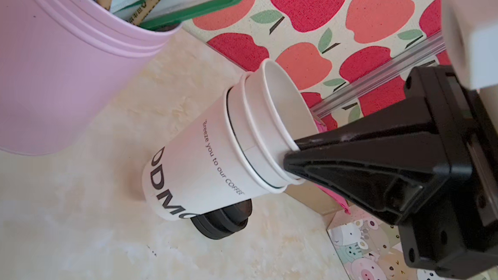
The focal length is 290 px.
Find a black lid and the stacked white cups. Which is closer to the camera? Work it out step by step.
Black lid: at (220, 226), depth ~ 34.1 cm
Stacked white cups: at (214, 170), depth ~ 21.2 cm
Compare the depths: 21.2 < 34.1
Answer: stacked white cups
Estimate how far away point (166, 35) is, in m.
0.177
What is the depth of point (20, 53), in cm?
16.5
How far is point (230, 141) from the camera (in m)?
0.197
